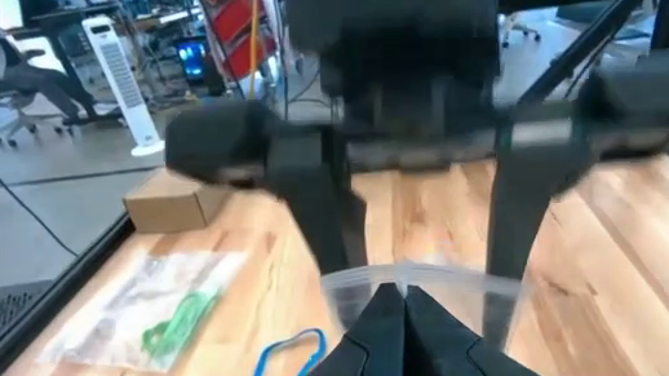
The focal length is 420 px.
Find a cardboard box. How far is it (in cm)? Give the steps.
Position in the image: (173, 204)
Edges: (130, 193), (214, 218)
Span in pixels = √((214 − 130)² + (218 − 193)²) = 88 px
True span ≈ 11.6 cm
Distance = focal length × true span ÷ span in pixels = 420 × 11.6 ÷ 88 = 55.4 cm
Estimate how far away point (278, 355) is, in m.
0.35
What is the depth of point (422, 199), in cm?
53.4
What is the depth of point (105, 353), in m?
0.38
